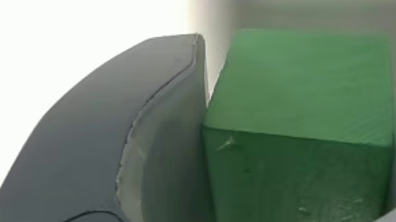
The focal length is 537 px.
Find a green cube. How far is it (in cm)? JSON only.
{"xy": [302, 136], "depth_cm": 10.2}
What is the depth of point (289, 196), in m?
0.111
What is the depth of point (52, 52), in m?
0.195
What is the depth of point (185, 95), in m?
0.101
